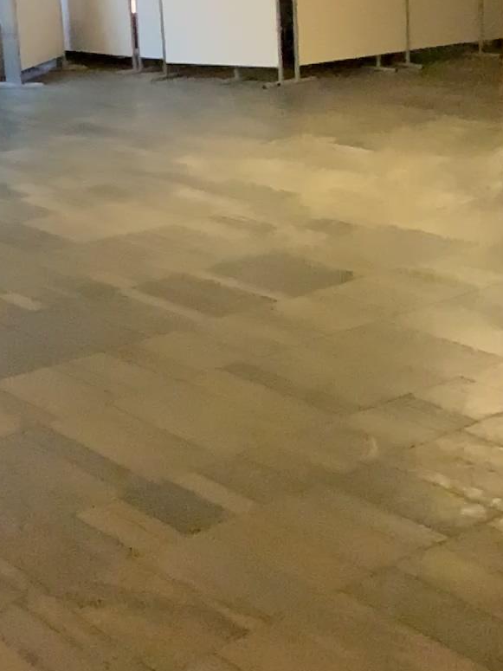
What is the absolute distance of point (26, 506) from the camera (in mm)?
3545

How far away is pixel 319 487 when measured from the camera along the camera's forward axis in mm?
3561

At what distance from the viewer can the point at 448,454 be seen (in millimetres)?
3717

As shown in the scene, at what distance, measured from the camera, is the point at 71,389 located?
434 cm

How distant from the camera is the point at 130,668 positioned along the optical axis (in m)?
2.81

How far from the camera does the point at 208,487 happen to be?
360 centimetres

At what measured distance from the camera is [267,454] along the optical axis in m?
3.78
